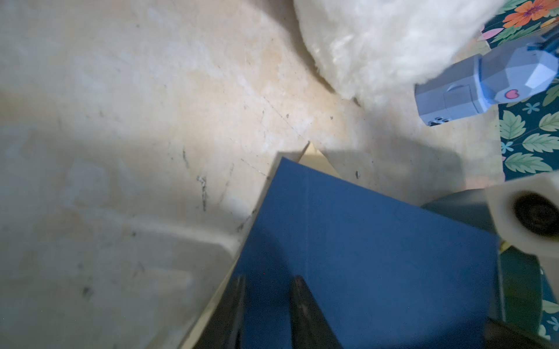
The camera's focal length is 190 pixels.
Query: What distance is the light-blue toy at (x=455, y=89) from the camera at? Roughly is fine.
Result: About 214 mm.
Query: I need to line up with the light-blue toy at (x=455, y=89). How far sideways? Roughly is fine.
Result: Right by 204 mm.
Query: If I want the jaws centered on the light-blue toy at (x=455, y=89) vertically in the wrist view, how far up or down do I go? Roughly is fine.
Result: Up by 71 mm.
